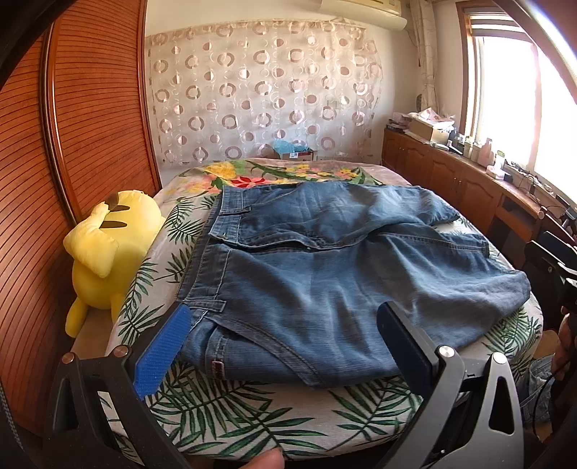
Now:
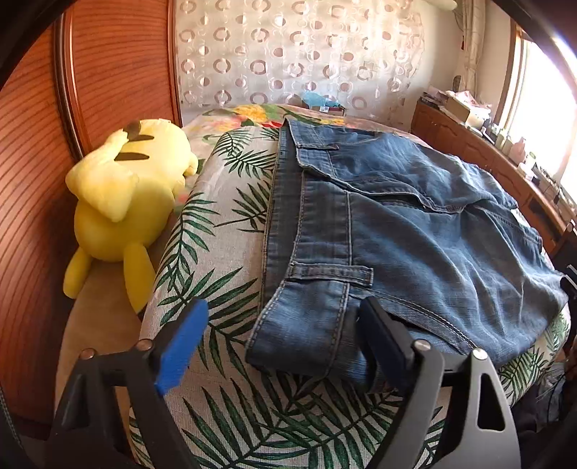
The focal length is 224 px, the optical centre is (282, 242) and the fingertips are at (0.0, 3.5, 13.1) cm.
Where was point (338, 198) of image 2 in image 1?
[221, 255]
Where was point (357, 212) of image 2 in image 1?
[231, 264]
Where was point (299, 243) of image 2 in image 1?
[193, 288]
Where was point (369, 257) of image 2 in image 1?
[227, 294]
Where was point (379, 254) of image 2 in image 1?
[234, 292]
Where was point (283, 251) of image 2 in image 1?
[185, 294]
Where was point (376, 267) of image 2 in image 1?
[228, 300]
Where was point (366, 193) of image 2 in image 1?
[252, 247]
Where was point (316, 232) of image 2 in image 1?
[204, 280]
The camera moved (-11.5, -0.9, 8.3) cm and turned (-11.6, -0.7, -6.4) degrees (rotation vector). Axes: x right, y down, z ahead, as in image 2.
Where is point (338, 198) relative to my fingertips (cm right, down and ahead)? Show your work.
Same point in image 1: (221, 255)
Lens distortion: small
Corrected for the turn = (221, 255) rotated by (11.6, 0.7, 6.4) degrees = (225, 203)
Parallax in x = 225 − 338 = -113 px
Pixels from centre = 225 − 282 = -57 px
Depth = (focal length × move right − pixels from centre × move ahead) ÷ parallax = (224 × (-11.5) − (-57) × 8.3) ÷ (-113) = (-2576 − (-473.1)) ÷ (-113) = -2102.9 ÷ (-113) = 18.6 cm
Right of the camera ≈ 4.8 cm
Down from the camera ≈ -3.9 cm
From the fingertips = (right, down, depth) − fingertips = (4.8, -3.9, 18.6) − (0.0, 3.5, 13.1) = (4.8, -7.4, 5.5) cm
Between the fingers? no
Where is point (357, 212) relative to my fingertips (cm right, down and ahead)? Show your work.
Same point in image 1: (231, 264)
Lens distortion: small
Corrected for the turn = (231, 264) rotated by (11.6, 0.7, 6.4) degrees = (234, 213)
Parallax in x = 234 − 357 = -123 px
Pixels from centre = 234 − 282 = -48 px
Depth = (focal length × move right − pixels from centre × move ahead) ÷ parallax = (224 × (-11.5) − (-48) × 8.3) ÷ (-123) = (-2576 − (-398.4)) ÷ (-123) = -2177.6 ÷ (-123) = 17.7 cm
Right of the camera ≈ 6.2 cm
Down from the camera ≈ -2.5 cm
From the fingertips = (right, down, depth) − fingertips = (6.2, -2.5, 17.7) − (0.0, 3.5, 13.1) = (6.2, -6.0, 4.6) cm
Between the fingers? no
